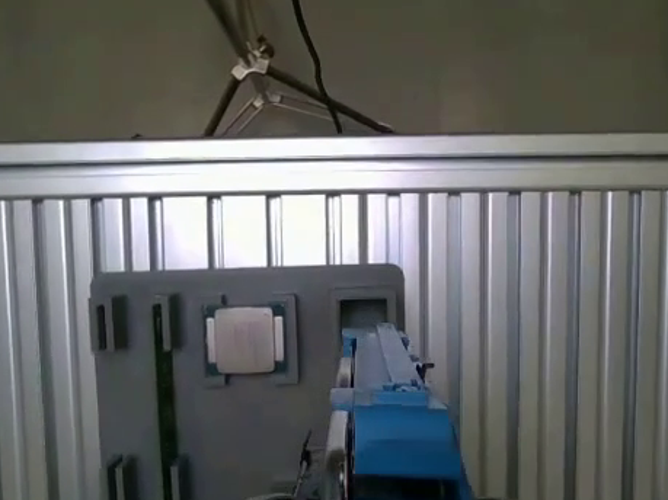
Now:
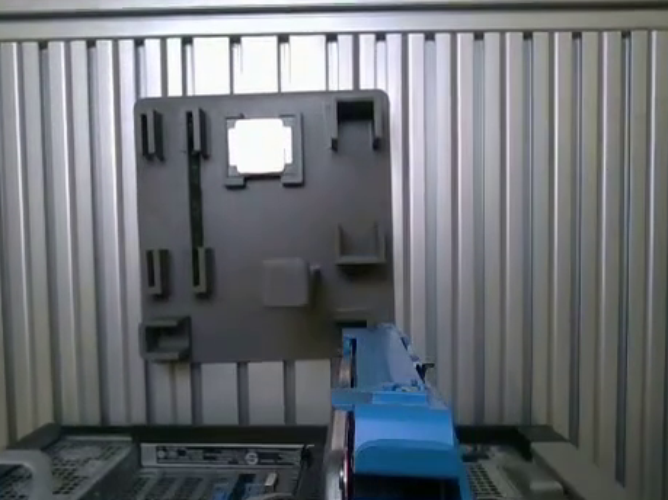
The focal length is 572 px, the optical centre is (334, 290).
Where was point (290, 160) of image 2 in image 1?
[282, 357]
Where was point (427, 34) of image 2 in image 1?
[450, 193]
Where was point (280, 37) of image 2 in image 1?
[269, 195]
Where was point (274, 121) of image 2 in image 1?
[262, 310]
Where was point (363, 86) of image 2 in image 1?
[372, 260]
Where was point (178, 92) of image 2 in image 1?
[145, 264]
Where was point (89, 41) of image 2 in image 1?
[35, 200]
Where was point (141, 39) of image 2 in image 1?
[99, 198]
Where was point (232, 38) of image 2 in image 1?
[210, 196]
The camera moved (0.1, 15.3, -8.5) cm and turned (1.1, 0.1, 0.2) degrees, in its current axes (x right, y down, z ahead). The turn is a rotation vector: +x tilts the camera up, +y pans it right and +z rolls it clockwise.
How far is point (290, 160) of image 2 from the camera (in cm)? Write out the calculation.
In image 1: (282, 357)
Lens distortion: small
Without the rotation = (282, 357) rotated by (-1.1, -0.1, -0.2) degrees = (281, 368)
Shift in y = 368 - 160 = 208 px
Pixels from centre = 368 - 290 = 78 px
Depth = (focal length * move down - pixels from centre * move ahead) / shift = (572 * 15.3 - 78 * (-8.5)) / 208 = (8751.6 - (-663)) / 208 = 9414.6 / 208 = 45.3 cm
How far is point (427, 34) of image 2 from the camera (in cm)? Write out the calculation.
In image 1: (450, 193)
Lens distortion: small
Without the rotation = (450, 193) rotated by (-1.1, -0.1, -0.2) degrees = (448, 204)
Shift in y = 204 - 34 = 170 px
Pixels from centre = 204 - 290 = -86 px
Depth = (focal length * move down - pixels from centre * move ahead) / shift = (572 * 15.3 - (-86) * (-8.5)) / 170 = (8751.6 - 731) / 170 = 8020.6 / 170 = 47.2 cm
